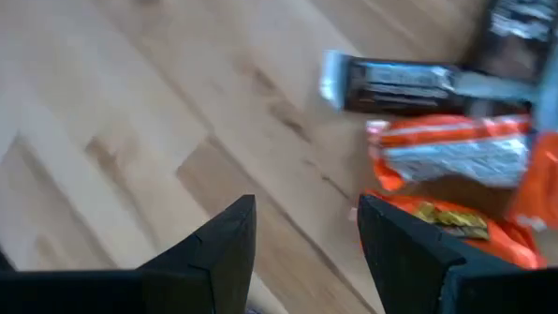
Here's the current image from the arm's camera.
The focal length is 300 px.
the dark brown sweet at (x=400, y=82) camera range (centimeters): 14
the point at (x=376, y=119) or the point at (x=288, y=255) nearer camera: point at (x=376, y=119)
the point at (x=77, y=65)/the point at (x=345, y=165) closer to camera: point at (x=345, y=165)
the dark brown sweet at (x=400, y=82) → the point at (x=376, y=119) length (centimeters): 2
